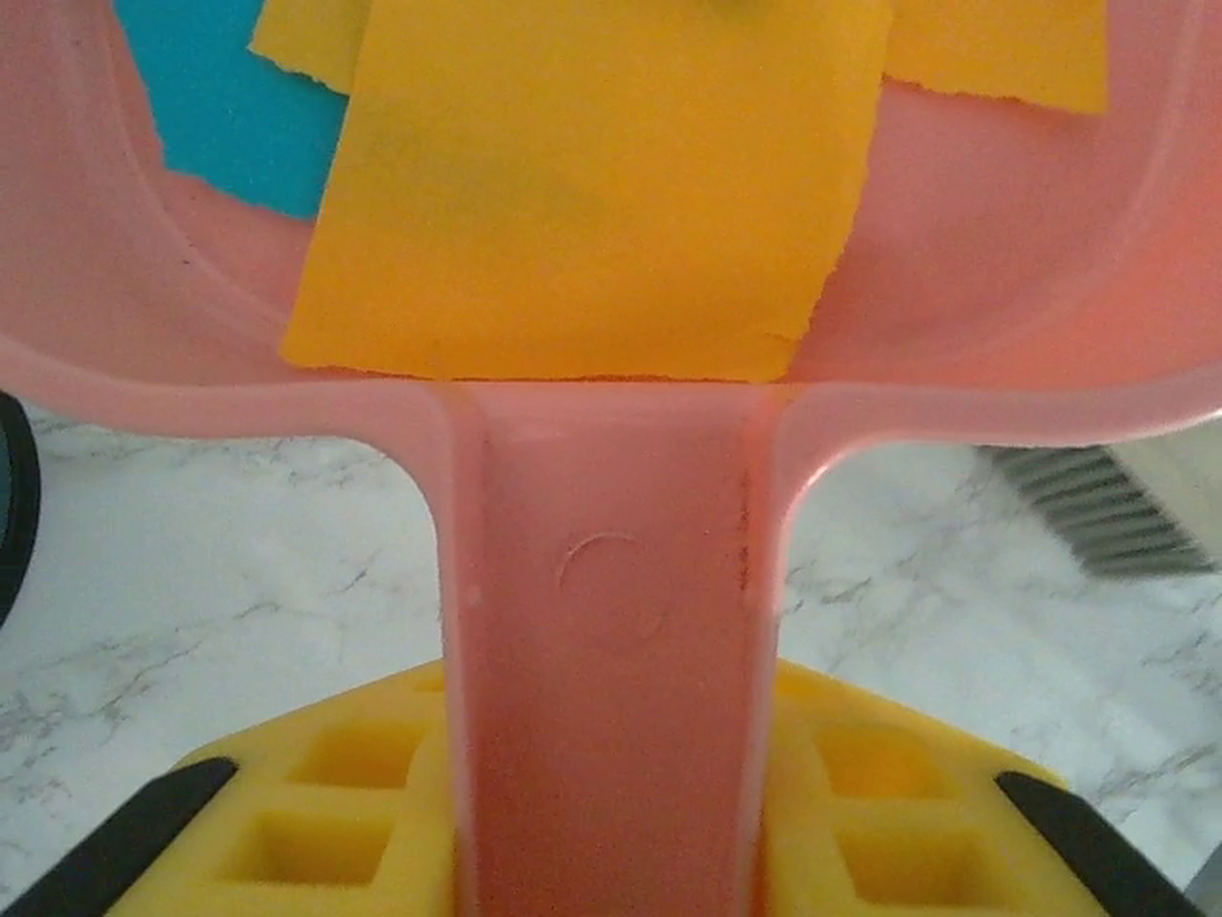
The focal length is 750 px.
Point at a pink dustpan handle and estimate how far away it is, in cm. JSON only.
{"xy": [608, 533], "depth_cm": 5.7}
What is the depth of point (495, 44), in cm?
8.2
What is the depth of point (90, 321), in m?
0.071
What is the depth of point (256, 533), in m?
0.327
